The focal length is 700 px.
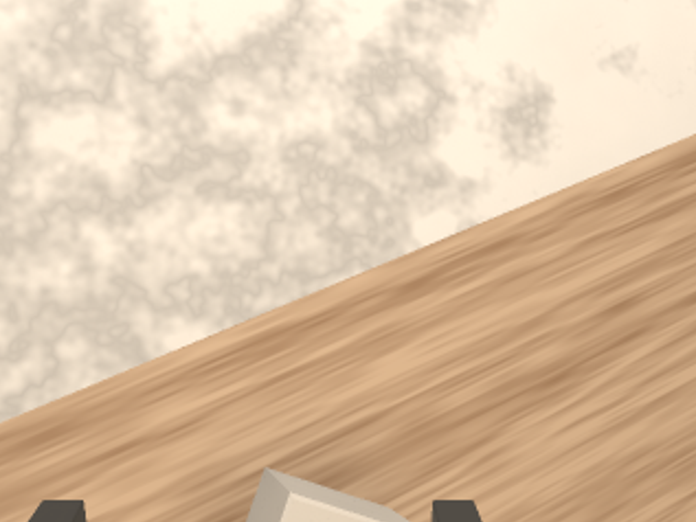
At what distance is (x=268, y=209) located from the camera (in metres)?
0.279

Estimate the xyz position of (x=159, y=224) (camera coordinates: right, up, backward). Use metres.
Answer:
(-0.073, 0.014, -0.266)

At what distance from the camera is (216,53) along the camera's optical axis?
0.921 feet

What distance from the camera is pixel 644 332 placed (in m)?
0.317

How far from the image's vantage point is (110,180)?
0.263 meters

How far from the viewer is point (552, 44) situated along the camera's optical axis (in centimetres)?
32.5

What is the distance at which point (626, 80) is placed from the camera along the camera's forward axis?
0.334 m

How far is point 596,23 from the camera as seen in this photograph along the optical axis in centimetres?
33.3

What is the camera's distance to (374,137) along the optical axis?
0.968ft

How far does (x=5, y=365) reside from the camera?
0.804 feet

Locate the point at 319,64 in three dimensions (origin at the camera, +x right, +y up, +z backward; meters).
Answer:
(-0.012, 0.082, -0.292)

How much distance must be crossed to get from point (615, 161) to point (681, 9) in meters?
0.089

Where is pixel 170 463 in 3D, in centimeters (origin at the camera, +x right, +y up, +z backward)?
(-6.6, -7.5, -25.5)
